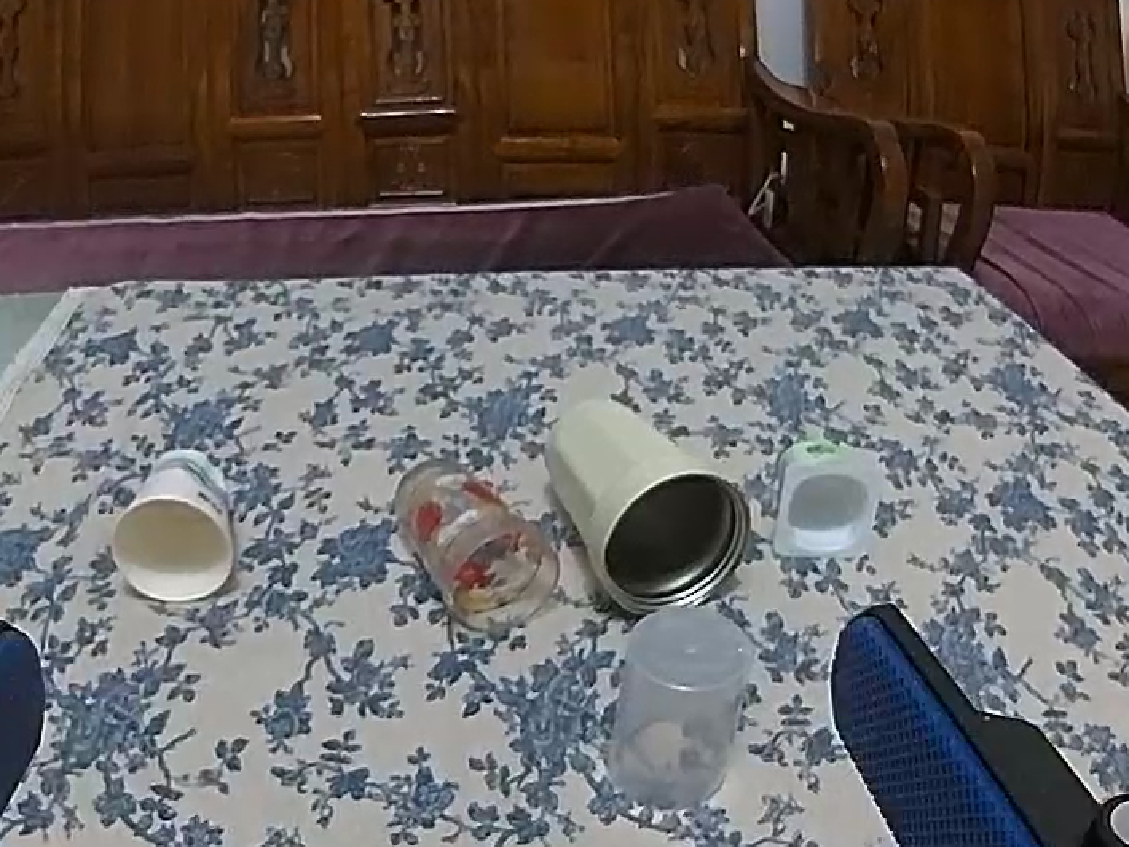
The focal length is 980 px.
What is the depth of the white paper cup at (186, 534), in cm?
56.4
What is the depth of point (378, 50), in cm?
158.0
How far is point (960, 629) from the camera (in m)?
0.503
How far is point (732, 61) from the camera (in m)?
1.579
